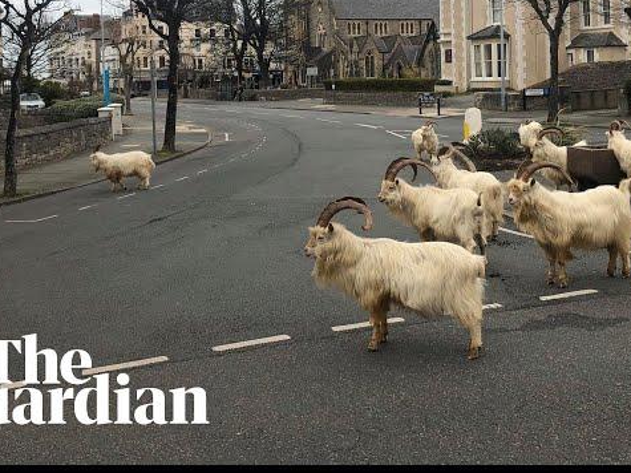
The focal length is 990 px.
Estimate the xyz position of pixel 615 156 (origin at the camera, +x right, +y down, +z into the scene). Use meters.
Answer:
(6.08, -1.63, 19.97)

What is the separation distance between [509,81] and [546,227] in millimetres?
61405

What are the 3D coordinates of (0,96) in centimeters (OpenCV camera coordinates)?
(-2431, -1082, 7590)

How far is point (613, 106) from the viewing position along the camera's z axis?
56.8m

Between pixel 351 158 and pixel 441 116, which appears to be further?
pixel 441 116

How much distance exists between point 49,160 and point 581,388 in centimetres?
3269

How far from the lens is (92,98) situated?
234 ft

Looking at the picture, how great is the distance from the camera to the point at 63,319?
12.0 meters

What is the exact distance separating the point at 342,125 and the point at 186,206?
30.9 meters

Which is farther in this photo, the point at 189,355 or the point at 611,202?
the point at 611,202

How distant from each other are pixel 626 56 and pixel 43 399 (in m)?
64.8

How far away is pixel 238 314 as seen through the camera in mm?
12014

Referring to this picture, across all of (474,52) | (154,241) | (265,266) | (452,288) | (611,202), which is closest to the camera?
(452,288)

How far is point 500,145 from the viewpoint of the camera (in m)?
27.9

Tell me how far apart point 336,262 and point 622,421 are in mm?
3345

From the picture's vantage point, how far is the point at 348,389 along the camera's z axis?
354 inches

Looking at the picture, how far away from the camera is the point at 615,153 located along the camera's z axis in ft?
65.0

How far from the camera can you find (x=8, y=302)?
13186 mm

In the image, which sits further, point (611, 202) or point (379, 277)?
point (611, 202)

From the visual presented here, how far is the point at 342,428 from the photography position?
796 cm

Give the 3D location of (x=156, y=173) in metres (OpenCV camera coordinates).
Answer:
(-5.40, -2.14, 33.36)

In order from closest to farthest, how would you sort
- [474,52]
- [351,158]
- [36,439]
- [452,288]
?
[36,439]
[452,288]
[351,158]
[474,52]

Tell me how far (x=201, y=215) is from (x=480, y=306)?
12.4 meters
